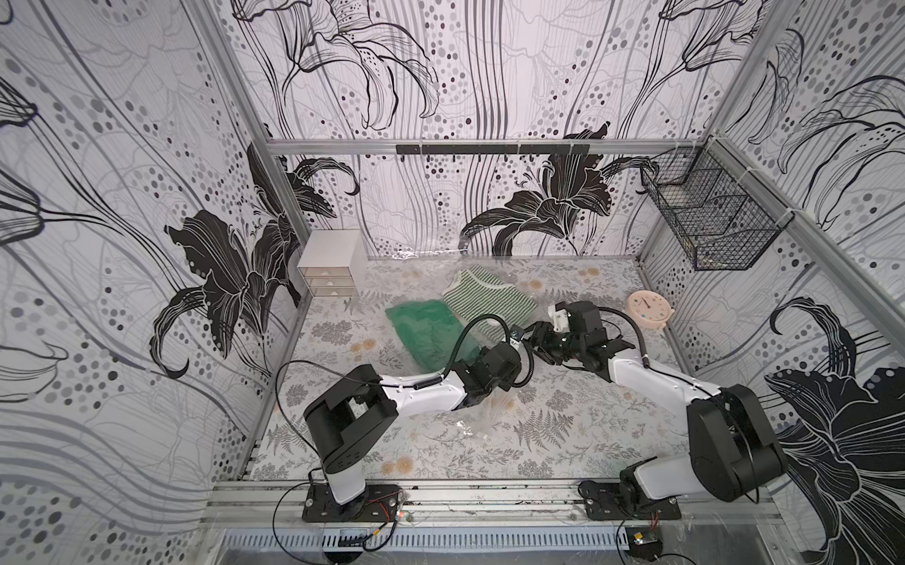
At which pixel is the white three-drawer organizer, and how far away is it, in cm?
(332, 262), 102.5 cm
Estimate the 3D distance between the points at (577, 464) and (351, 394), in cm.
57.7
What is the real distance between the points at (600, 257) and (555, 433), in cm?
69.2
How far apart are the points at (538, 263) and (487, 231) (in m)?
0.213
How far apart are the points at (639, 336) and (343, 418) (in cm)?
55.0
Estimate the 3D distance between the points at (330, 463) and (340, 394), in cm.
8.8
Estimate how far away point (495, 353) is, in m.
0.671
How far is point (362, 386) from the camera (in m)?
0.517
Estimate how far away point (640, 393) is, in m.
0.580
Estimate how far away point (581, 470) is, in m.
0.796
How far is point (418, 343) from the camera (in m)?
0.994
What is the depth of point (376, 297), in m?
1.130
